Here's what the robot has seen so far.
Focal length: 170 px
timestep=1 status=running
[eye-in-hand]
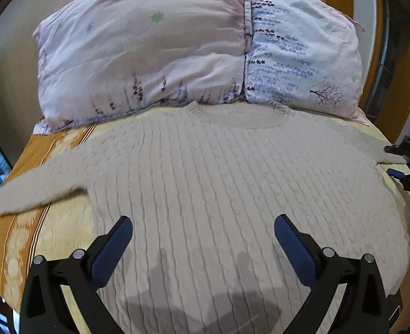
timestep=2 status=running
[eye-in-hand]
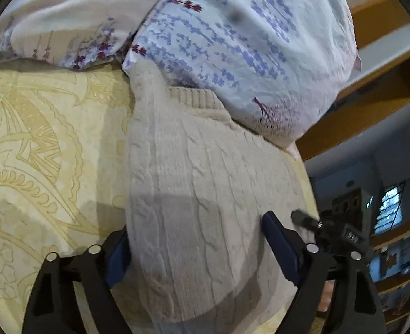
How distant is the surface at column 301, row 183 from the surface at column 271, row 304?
about 38.5 cm
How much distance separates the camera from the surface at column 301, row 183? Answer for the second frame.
about 41.1 cm
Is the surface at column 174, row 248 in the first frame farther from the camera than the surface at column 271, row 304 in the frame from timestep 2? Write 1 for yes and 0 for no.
1
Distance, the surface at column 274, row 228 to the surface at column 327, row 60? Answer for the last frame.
about 26.1 cm
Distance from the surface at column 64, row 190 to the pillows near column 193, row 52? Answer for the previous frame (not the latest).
about 33.4 cm
